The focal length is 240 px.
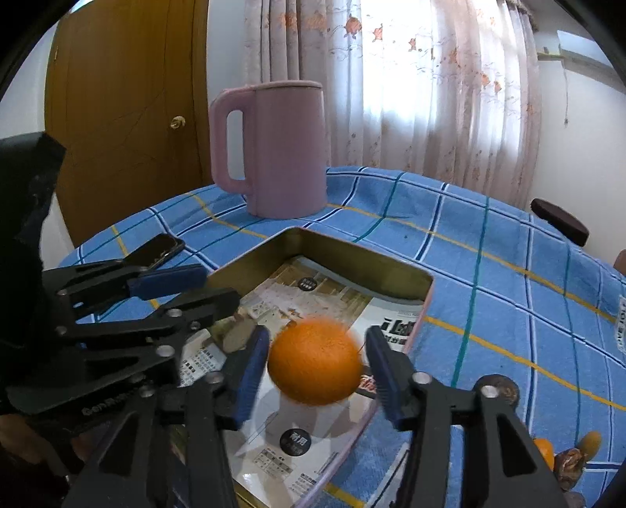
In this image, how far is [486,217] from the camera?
0.282 metres

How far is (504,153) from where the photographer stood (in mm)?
1261

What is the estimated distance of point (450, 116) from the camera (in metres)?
0.939

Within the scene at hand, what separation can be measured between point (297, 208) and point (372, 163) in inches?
33.46

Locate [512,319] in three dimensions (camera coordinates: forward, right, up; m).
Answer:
(0.181, 0.202, -0.052)

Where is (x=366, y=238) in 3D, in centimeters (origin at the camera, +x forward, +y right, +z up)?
(31.1, 6.8, 4.1)

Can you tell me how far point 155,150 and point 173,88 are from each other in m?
0.272

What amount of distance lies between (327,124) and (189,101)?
589 millimetres

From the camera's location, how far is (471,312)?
19.5 centimetres

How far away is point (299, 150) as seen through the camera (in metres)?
0.316

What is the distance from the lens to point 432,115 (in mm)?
984

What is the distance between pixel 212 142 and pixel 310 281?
9.28 inches

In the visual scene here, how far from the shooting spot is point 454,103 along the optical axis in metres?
0.883

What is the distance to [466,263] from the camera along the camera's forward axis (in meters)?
0.260

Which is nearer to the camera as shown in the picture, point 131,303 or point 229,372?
point 229,372

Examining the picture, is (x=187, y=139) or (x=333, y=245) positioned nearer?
(x=333, y=245)

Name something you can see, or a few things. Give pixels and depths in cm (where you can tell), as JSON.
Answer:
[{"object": "black phone", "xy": [153, 250], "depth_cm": 28.2}, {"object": "tall pink jug", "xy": [273, 149], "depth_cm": 30.9}, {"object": "blurred orange", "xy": [315, 361], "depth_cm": 8.8}, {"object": "shallow metal tin", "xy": [427, 285]}]

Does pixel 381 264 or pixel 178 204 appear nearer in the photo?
pixel 381 264
